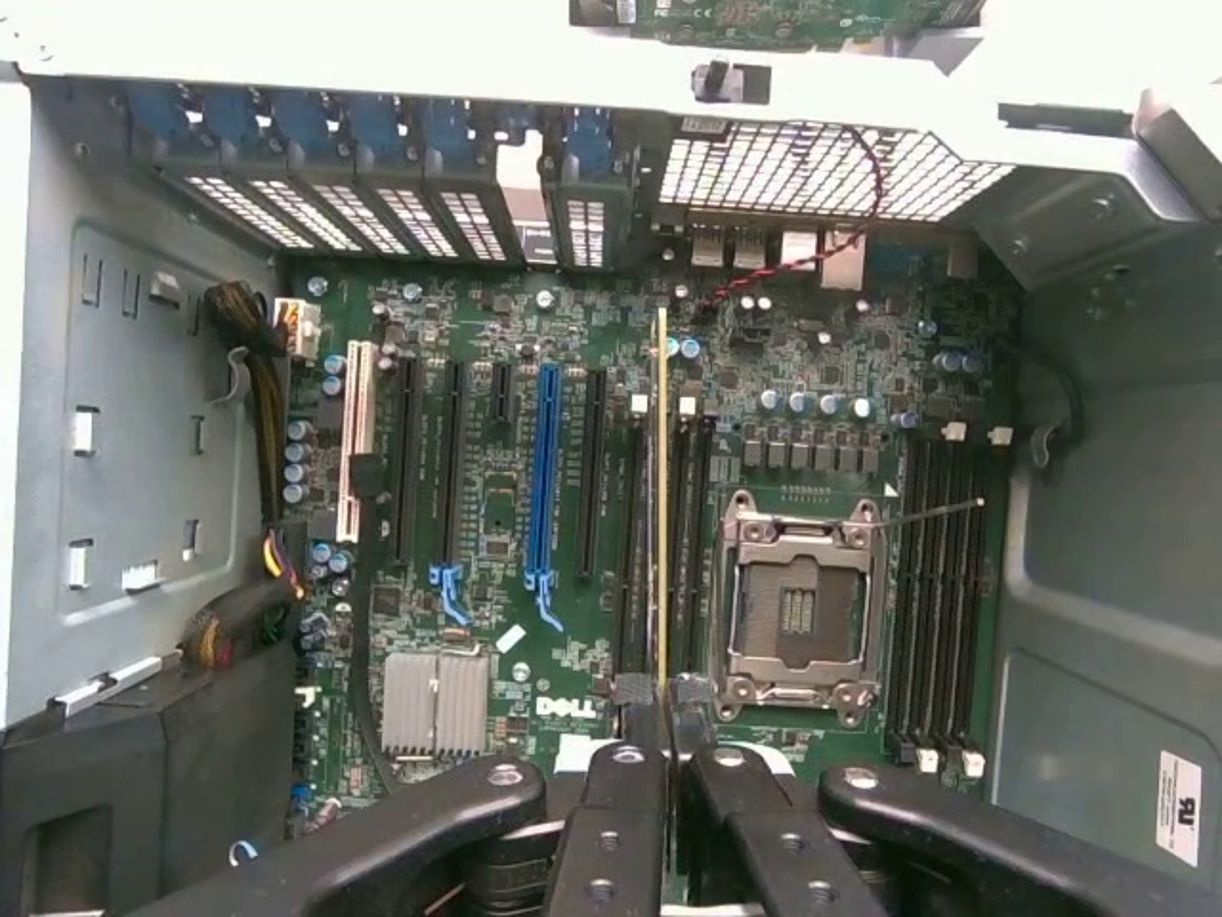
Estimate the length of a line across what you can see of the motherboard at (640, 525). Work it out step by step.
True size: about 31.1 cm
Edges: (307, 535), (1004, 516)
Size in the image = sqrt((1004 - 307)^2 + (535 - 516)^2) = 697 px
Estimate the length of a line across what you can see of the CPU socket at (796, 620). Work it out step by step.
True size: about 8.3 cm
Edges: (791, 706), (803, 519)
Size in the image = sqrt((803 - 791)^2 + (706 - 519)^2) = 187 px
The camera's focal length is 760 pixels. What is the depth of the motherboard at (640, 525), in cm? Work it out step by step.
Depth = focal length * true size / size in the image = 760 * 31.1 / 697 = 33.9 cm
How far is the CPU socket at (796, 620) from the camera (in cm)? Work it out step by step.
Depth = focal length * true size / size in the image = 760 * 8.3 / 187 = 33.7 cm
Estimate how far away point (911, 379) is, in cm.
33.5
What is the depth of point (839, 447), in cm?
33.1
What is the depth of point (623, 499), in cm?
33.3
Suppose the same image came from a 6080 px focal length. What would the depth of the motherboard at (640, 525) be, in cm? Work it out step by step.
Depth = focal length * true size / size in the image = 6080 * 31.1 / 697 = 271.3 cm
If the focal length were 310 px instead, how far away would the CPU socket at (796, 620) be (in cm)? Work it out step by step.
Depth = focal length * true size / size in the image = 310 * 8.3 / 187 = 13.8 cm
